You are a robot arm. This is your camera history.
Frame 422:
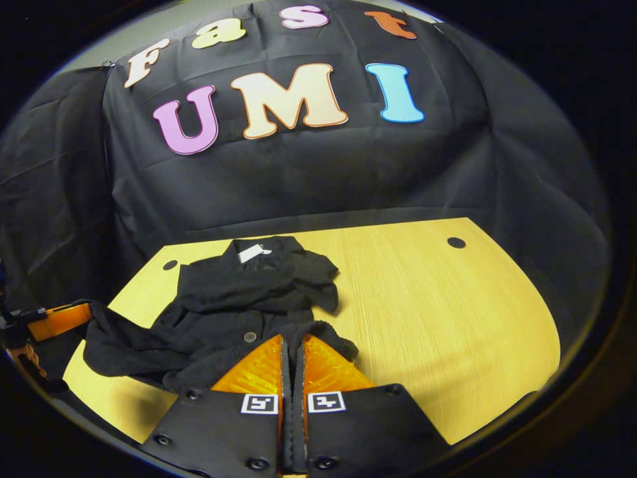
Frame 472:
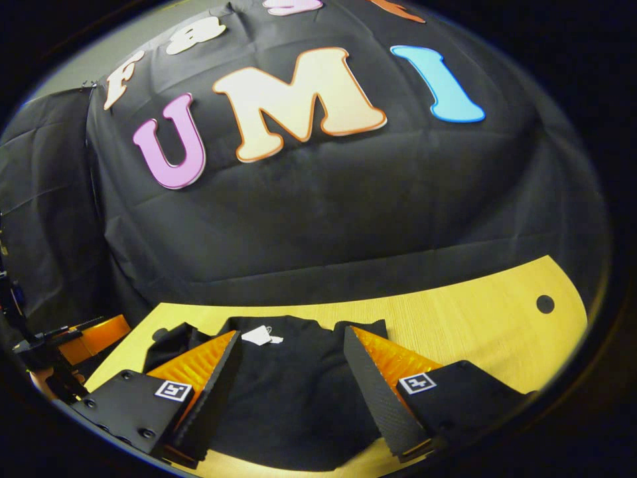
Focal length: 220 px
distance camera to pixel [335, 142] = 45.8 cm.
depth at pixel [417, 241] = 53.9 cm.
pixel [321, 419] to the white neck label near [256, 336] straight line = 20.0 cm.
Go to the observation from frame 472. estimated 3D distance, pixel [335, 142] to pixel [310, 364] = 49.0 cm.
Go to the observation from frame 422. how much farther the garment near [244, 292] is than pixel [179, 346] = 9.8 cm.
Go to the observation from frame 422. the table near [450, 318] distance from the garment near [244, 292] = 35.7 cm.
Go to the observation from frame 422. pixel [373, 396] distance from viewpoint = 6.2 cm.
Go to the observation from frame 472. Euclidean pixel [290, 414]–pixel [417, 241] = 51.8 cm.
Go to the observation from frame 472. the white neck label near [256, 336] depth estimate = 32.1 cm.
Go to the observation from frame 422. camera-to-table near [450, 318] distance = 29.5 cm.
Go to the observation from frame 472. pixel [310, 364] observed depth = 24.9 cm.
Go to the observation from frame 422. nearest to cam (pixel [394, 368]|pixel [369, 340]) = Pixel [394, 368].
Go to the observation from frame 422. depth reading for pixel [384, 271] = 43.4 cm.
